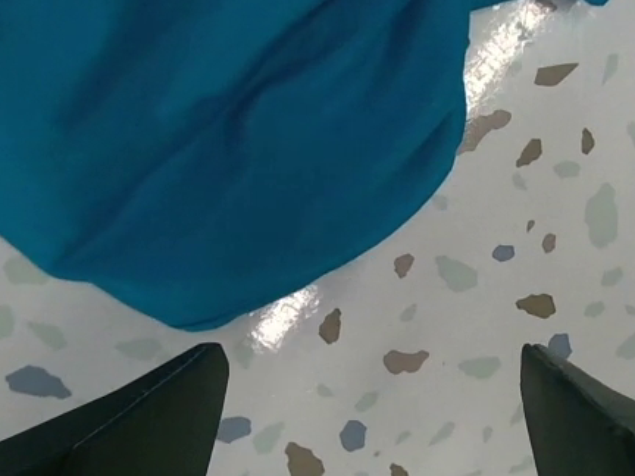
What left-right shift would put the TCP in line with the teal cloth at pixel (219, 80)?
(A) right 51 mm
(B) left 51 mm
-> B
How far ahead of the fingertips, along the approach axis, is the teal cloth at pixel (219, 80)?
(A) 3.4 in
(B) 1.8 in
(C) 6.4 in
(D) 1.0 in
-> A
